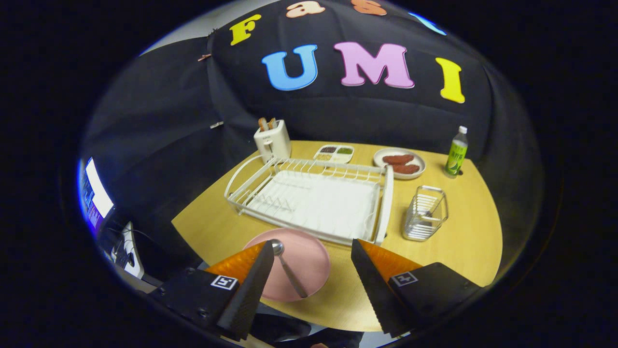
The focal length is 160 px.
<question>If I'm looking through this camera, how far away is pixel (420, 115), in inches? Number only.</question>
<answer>22.5</answer>
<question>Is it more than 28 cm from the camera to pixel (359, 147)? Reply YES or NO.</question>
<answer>YES</answer>
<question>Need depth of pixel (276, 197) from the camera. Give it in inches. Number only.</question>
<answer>18.6</answer>
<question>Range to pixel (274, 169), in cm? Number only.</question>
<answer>61.1</answer>
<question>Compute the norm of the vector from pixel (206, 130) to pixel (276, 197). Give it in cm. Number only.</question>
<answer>80.9</answer>
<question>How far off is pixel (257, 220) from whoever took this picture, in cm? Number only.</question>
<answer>41.0</answer>
